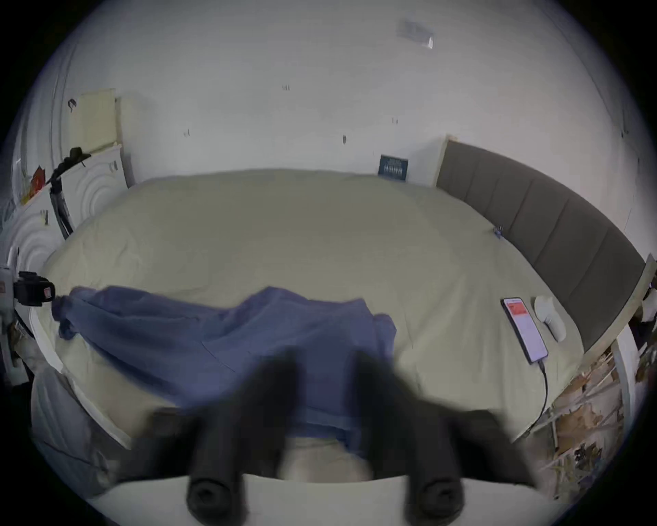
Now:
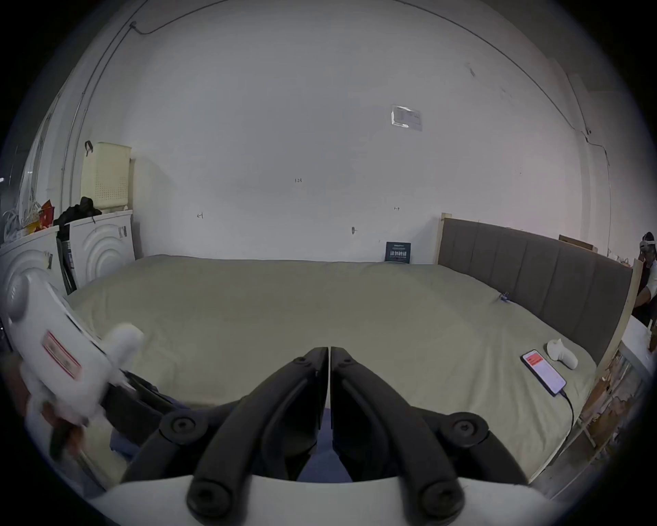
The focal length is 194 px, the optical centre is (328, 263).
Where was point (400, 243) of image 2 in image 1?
[396, 158]
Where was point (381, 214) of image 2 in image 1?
[377, 126]
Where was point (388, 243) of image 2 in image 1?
[383, 157]
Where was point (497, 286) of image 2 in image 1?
[493, 219]
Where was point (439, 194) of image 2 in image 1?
[446, 116]
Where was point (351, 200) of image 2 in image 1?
[344, 109]
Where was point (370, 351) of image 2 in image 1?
[320, 249]
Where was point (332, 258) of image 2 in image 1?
[321, 167]
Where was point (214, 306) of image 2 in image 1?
[185, 211]
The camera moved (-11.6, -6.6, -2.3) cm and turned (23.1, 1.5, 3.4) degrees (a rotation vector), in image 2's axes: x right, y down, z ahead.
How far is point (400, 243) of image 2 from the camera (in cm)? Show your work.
Same point in image 1: (396, 158)
Lens distortion: too large to triangulate
Estimated depth ≈ 119.7 cm
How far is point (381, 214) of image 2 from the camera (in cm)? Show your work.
Same point in image 1: (377, 126)
Lens distortion: too large to triangulate
Estimated depth ≈ 114.1 cm
